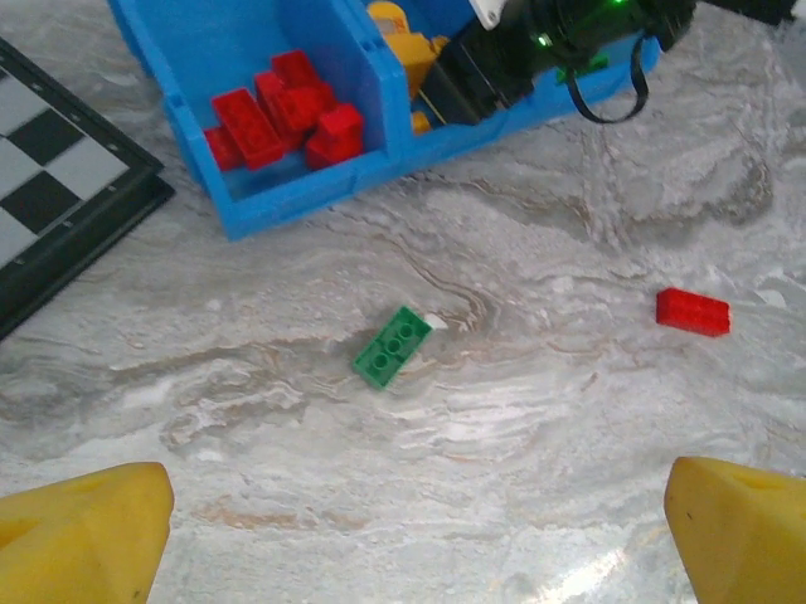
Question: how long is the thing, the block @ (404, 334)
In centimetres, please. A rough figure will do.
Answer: I'd say 7 cm.

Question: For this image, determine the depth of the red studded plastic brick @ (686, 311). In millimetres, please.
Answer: Looks like 457 mm.

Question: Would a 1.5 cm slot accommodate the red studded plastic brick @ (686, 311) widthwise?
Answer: no

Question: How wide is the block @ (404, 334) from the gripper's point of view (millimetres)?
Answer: Best guess: 32 mm.

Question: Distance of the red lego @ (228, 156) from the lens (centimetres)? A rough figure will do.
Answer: Depth: 41 cm.

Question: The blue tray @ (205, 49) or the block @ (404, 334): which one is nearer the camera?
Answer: The block is nearer the lens.

